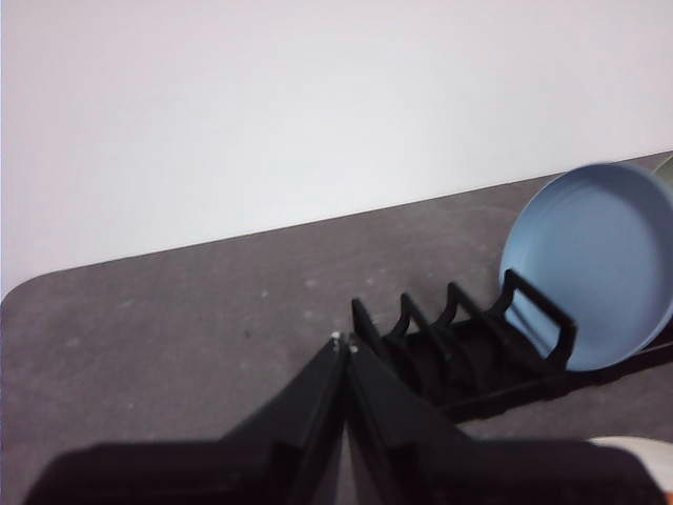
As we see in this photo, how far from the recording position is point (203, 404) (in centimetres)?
47.5

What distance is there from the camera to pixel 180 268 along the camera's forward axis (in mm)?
725

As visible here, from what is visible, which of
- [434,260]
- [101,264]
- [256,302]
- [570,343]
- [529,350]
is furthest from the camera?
[101,264]

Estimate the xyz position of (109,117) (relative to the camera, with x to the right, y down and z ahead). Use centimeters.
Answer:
(-33.7, -19.6, 69.1)

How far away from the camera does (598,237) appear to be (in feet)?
1.528

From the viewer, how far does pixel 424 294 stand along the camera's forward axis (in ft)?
1.993

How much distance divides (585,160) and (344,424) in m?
0.940

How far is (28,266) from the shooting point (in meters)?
0.747

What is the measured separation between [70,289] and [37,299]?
1.74 inches

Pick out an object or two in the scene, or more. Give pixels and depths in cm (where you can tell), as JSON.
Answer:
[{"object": "black plate rack", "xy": [453, 348]}, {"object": "blue plate", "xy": [589, 263], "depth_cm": 46.9}]

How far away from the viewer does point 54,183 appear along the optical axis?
708 millimetres

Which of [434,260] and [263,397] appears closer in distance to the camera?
[263,397]

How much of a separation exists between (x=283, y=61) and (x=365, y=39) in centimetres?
12.9

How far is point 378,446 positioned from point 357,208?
77.4cm

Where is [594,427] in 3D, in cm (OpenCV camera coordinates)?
(21.3, 14.9, 40.9)

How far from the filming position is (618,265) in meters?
0.439

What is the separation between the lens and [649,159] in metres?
0.913

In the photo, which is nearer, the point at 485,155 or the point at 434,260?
the point at 434,260
